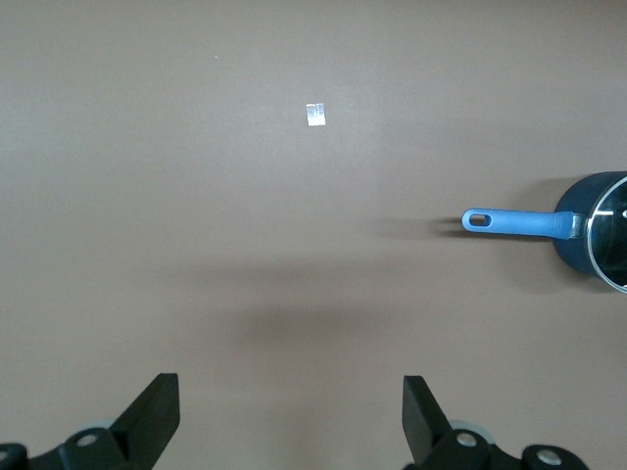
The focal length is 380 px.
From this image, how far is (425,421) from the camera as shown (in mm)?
116

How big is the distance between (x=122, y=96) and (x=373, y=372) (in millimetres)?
557

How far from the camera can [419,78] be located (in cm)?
53.7

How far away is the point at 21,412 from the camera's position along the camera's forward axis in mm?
604

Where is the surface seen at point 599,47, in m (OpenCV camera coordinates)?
(0.400, -0.272, 0.535)

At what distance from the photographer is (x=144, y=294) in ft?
1.896

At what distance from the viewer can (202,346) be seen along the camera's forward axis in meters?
0.592

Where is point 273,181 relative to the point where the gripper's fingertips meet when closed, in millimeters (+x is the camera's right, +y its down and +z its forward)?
(-52, -146, 391)

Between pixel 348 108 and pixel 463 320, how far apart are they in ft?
1.211

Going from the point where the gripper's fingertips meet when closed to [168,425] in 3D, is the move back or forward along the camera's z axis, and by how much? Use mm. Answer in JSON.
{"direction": "back", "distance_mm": 24}

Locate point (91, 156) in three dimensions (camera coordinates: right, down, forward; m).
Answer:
(-0.326, -0.120, 0.545)

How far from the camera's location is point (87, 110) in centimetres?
53.5

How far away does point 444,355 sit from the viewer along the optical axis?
1.971 ft

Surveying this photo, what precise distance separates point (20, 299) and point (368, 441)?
1.946 feet

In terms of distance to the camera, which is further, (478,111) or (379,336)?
(379,336)

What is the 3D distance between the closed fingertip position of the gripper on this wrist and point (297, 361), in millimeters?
454

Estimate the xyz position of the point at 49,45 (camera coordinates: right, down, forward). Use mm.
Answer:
(-370, -268, 522)

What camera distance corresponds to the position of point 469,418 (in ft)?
2.026

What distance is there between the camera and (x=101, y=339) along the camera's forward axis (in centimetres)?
58.8

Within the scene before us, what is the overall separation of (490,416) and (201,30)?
2.419ft

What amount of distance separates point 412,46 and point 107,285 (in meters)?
0.570

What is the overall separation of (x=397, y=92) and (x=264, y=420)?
0.547 meters

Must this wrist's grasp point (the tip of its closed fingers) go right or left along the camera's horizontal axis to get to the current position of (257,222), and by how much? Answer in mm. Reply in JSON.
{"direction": "left", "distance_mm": 78}
